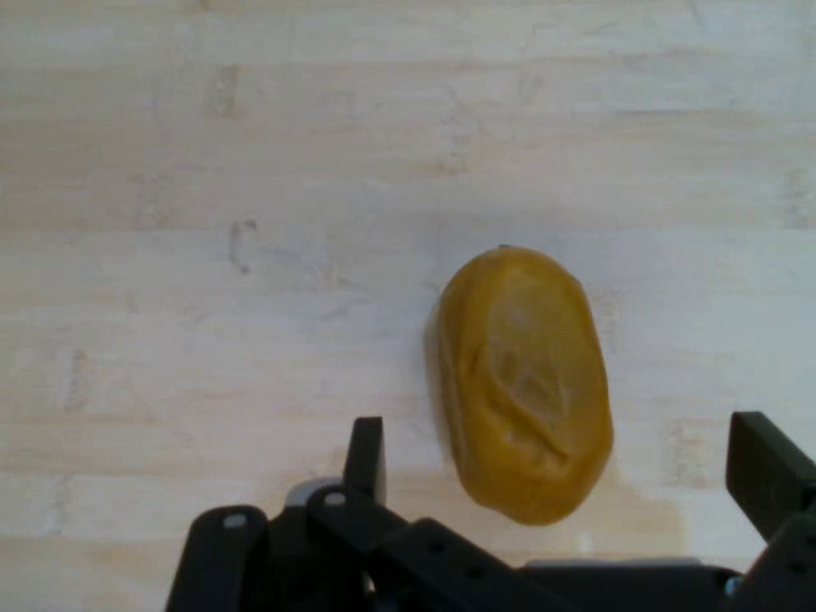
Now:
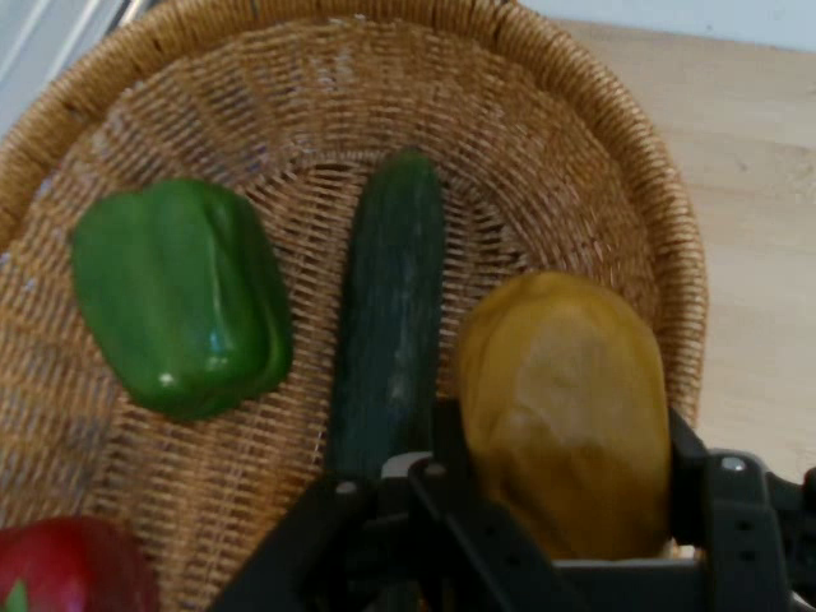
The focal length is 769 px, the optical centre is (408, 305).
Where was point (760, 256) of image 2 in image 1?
[128, 29]
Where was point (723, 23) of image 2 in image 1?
out of view
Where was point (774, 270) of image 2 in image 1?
[141, 39]
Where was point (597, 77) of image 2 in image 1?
out of view
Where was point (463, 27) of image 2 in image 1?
out of view
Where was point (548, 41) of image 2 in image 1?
out of view
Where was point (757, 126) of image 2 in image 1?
out of view
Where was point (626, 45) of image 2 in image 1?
out of view
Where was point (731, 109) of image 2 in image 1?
out of view
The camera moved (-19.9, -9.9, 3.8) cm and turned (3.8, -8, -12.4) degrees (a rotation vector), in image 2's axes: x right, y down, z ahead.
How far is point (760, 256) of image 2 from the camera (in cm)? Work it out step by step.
Same point in image 1: (128, 29)
Lens distortion: small
Corrected for the turn = (128, 29) rotated by (-3.8, 8, 12.4) degrees = (304, 54)
Disparity in x = 304 − 760 = -456 px
Pixels from centre = 304 − 408 = -104 px
Depth = (focal length × move right − pixels from centre × move ahead) ÷ disparity = (769 × (-19.9) − (-104) × 3.8) ÷ (-456) = (-15303.1 − (-395.2)) ÷ (-456) = -14907.9 ÷ (-456) = 32.7 cm
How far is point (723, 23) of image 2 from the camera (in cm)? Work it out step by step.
Same point in image 1: out of view, so can't triangulate
Depth ≈ 36.8 cm
